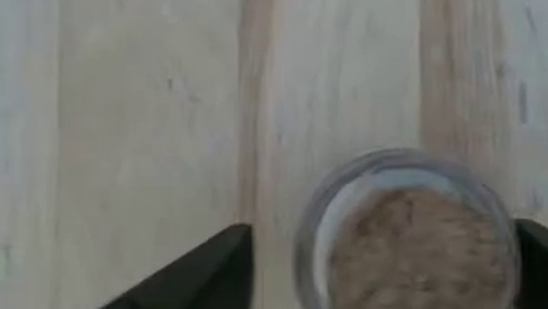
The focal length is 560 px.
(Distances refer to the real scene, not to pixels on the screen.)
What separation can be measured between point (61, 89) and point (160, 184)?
0.119ft

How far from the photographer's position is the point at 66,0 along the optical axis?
15.3 cm

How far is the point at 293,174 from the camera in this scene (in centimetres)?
15.0

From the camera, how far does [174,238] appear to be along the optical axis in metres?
0.152

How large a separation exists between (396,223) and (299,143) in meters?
0.063

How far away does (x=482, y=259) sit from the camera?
8.9cm

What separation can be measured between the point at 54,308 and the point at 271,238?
6.0 cm

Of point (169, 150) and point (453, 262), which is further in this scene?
point (169, 150)

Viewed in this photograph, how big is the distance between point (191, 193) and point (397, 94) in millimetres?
61

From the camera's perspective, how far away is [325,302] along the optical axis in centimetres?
9.3

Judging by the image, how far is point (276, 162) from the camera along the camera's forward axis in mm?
150

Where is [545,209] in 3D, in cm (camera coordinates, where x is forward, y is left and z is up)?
(14.7, -7.4, -1.5)

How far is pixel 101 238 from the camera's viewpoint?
6.04 inches

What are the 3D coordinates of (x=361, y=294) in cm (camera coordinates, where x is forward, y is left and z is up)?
(9.1, -1.4, -2.3)

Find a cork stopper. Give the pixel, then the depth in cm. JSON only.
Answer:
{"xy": [410, 262], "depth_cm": 9.0}

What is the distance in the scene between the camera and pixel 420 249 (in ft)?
0.296

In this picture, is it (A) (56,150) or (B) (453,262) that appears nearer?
(B) (453,262)
